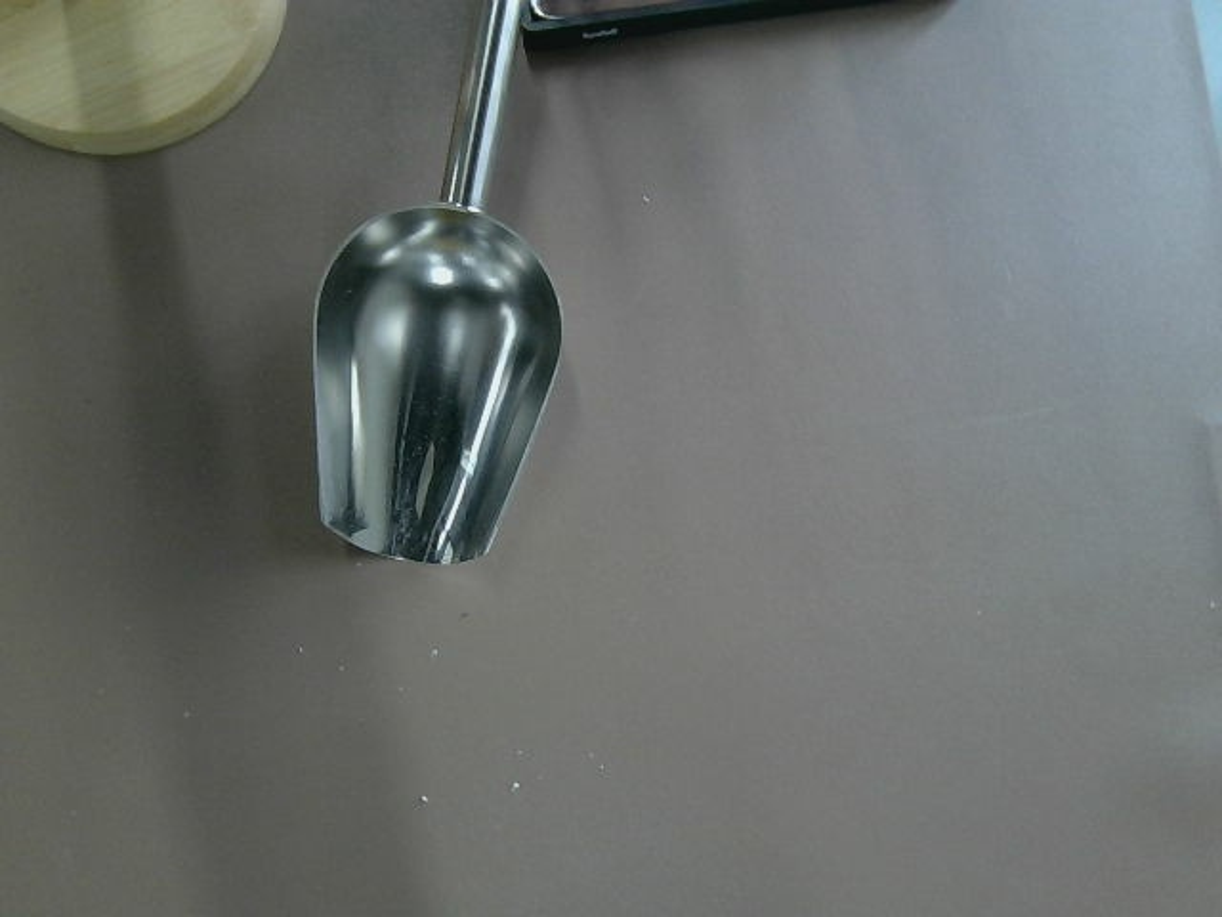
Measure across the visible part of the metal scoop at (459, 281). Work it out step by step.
Actual size ≈ 8.6 cm
Edges: (323, 281), (548, 281)
Size in pixels = 548 − 323 = 225 px
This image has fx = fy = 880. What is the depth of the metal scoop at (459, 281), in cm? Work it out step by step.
Distance from the camera = focal length × actual size ÷ size in pixels = 880 × 8.6 ÷ 225 = 33.6 cm
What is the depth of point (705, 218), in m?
0.396
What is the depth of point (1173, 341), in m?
0.413
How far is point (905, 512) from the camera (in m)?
0.401
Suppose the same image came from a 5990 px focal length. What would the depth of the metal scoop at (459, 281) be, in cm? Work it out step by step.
Distance from the camera = focal length × actual size ÷ size in pixels = 5990 × 8.6 ÷ 225 = 229.0 cm
